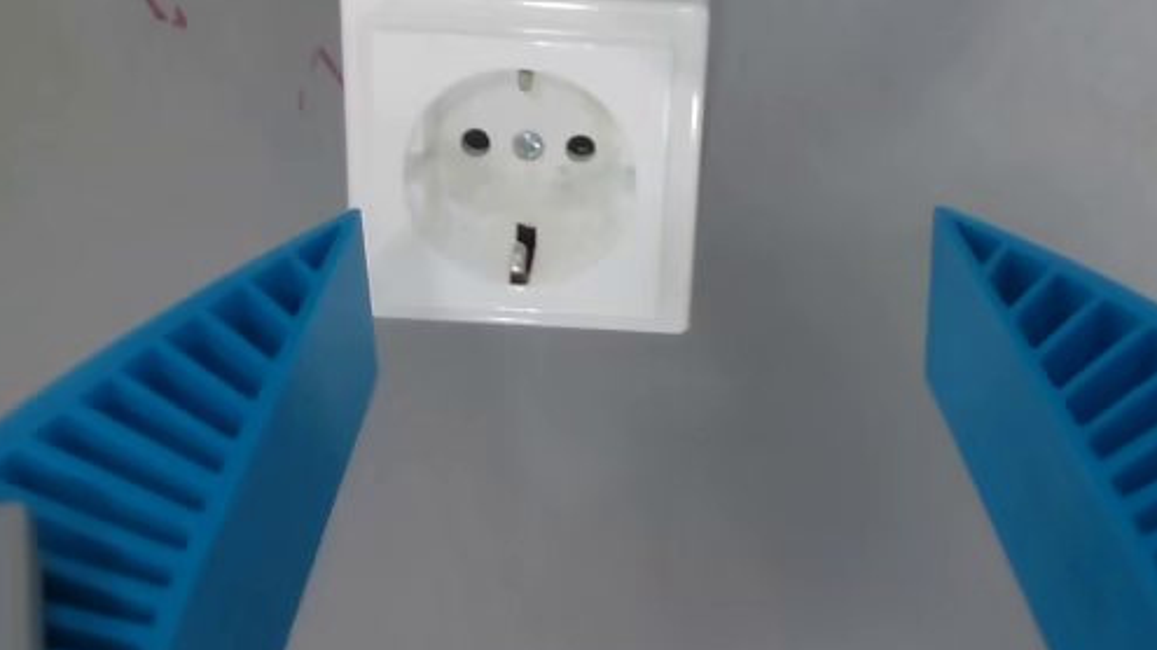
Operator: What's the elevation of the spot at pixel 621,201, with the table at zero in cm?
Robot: 4.5 centimeters
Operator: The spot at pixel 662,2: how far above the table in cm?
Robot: 4.4 centimeters
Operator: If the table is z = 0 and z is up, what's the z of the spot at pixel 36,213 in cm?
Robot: 0.0 centimeters
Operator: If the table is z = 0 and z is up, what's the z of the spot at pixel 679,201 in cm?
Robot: 4.8 centimeters
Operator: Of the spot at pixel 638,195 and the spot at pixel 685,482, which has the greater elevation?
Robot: the spot at pixel 638,195
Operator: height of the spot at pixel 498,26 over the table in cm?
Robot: 4.8 centimeters
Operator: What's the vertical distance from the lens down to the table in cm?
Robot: 27.4 centimeters
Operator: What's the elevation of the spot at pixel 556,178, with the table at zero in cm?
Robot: 3.3 centimeters
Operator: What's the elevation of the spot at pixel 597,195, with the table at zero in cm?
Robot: 3.8 centimeters
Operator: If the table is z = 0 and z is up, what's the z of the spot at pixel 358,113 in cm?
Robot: 4.7 centimeters
